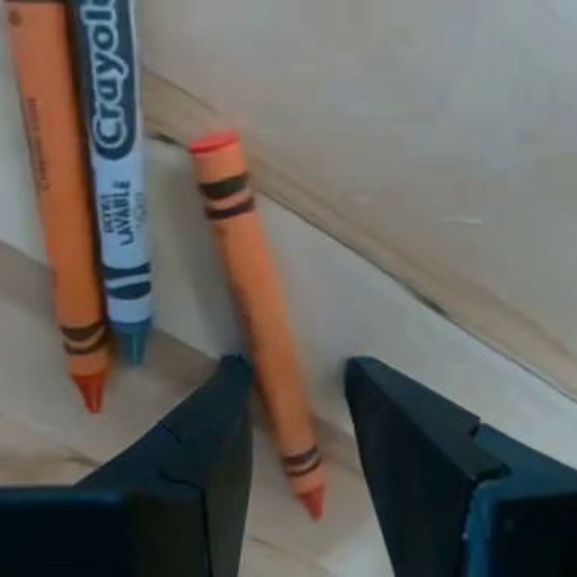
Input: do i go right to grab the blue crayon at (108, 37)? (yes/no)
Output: No.
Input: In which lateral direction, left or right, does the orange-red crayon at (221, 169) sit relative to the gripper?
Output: Left.
